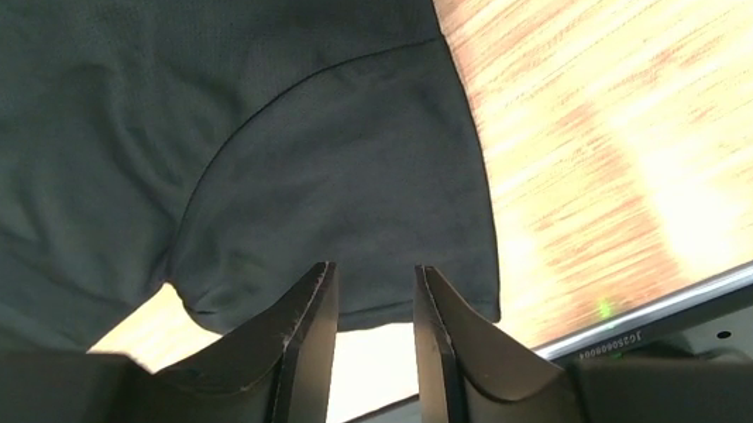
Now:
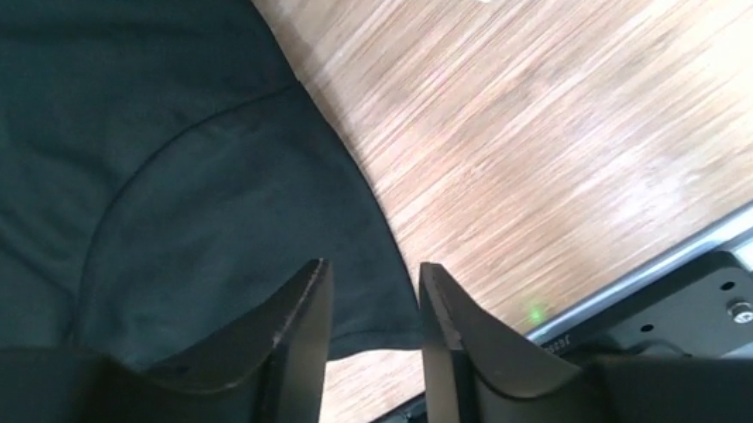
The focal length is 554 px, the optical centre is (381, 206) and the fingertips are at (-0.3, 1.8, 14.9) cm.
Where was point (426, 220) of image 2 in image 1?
[527, 193]
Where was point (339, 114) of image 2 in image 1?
[470, 73]
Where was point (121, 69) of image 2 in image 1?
[276, 3]
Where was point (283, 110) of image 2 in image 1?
[420, 61]
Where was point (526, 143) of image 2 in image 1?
[643, 128]
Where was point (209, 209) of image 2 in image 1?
[323, 153]
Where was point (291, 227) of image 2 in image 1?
[396, 182]
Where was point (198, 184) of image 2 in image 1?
[319, 126]
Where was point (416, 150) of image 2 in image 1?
[535, 120]
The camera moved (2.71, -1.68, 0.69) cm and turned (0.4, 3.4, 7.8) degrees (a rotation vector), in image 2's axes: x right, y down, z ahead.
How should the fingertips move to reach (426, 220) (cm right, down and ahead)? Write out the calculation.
Match in image 1: (527, 193)
Lens distortion: small
Corrected for the turn = (527, 193) rotated by (-0.4, -3.4, -7.8) degrees = (490, 180)
Shift in x = 490 - 426 = 64 px
Pixels from centre = 490 - 381 = 109 px
Depth = (focal length · move right - pixels from centre · move ahead) / shift = (554 · 2.71 - 109 · 0.69) / 64 = (1501.34 - 75.21) / 64 = 1426.13 / 64 = 22.3 cm
Right of the camera = (x - centre x) · depth / focal length = (426 - 381) · 22.3 / 554 = 1.8 cm
Down from the camera = (y - centre y) · depth / focal length = (220 - 206) · 22.3 / 554 = 0.6 cm
From the fingertips = (right, down, depth) - fingertips = (1.8, 0.6, 22.3) - (-0.3, 1.8, 14.9) = (2.1, -1.2, 7.4) cm
Is that point where the fingertips would close? no
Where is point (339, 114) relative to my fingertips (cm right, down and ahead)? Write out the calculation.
Match in image 1: (470, 73)
Lens distortion: small
Corrected for the turn = (470, 73) rotated by (-0.4, -3.4, -7.8) degrees = (418, 69)
Shift in x = 418 - 339 = 79 px
Pixels from centre = 418 - 381 = 37 px
Depth = (focal length · move right - pixels from centre · move ahead) / shift = (554 · 2.71 - 37 · 0.69) / 79 = (1501.34 - 25.53) / 79 = 1475.81 / 79 = 18.7 cm
Right of the camera = (x - centre x) · depth / focal length = (339 - 381) · 18.7 / 554 = -1.4 cm
Down from the camera = (y - centre y) · depth / focal length = (114 - 206) · 18.7 / 554 = -3.1 cm
From the fingertips = (right, down, depth) - fingertips = (-1.4, -3.1, 18.7) - (-0.3, 1.8, 14.9) = (-1.1, -4.9, 3.8) cm
Is that point where the fingertips would close? no
